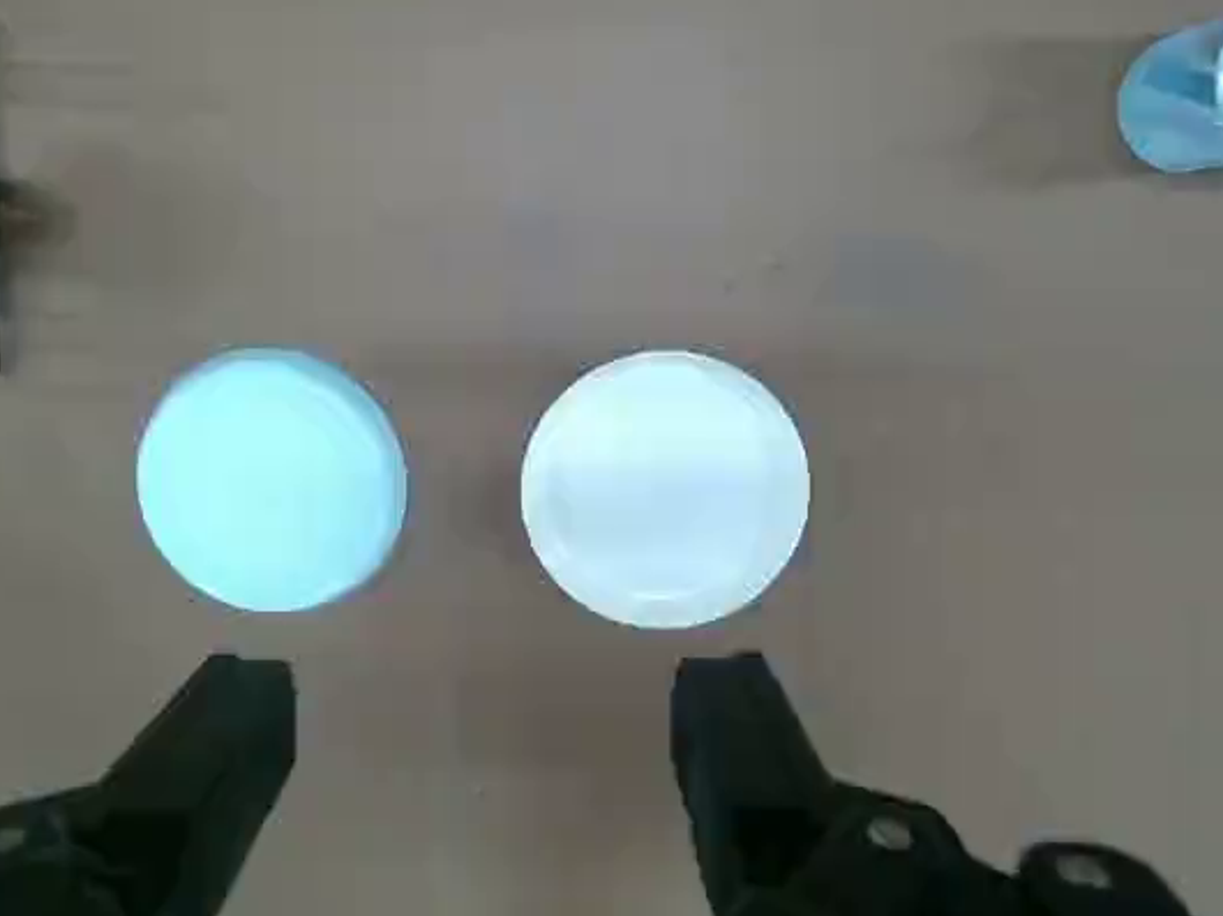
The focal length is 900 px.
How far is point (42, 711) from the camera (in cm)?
63.7
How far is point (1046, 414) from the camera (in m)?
0.575
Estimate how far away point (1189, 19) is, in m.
0.532
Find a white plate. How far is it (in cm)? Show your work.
Position in the image: (665, 483)
Edge pixels: (522, 489), (808, 489)
Apparent span = 808 − 522 = 286 px
True span ≈ 18.5 cm
Distance from the camera = focal length × true span ÷ apparent span = 900 × 18.5 ÷ 286 = 58.2 cm
